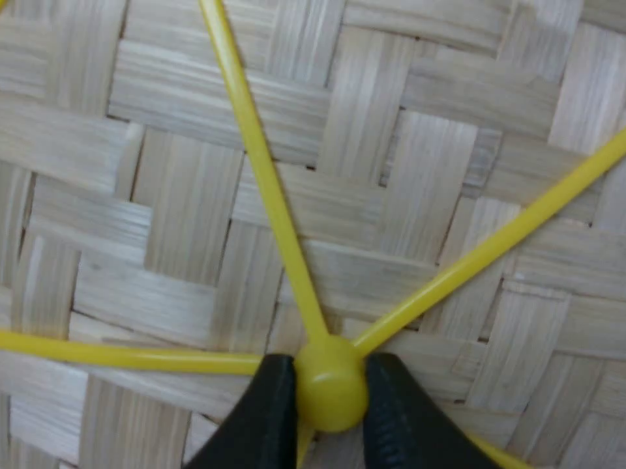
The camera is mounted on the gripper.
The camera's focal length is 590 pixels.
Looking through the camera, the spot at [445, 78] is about 11 cm away.
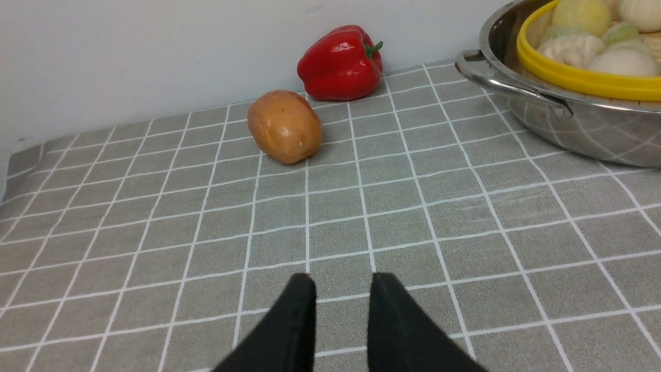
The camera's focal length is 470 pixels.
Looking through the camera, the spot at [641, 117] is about 29 cm away.
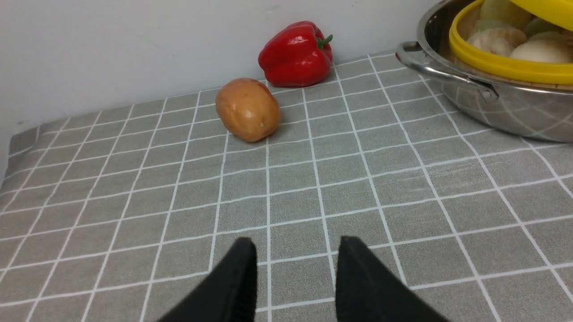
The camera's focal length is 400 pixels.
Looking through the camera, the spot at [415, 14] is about 51 cm away.
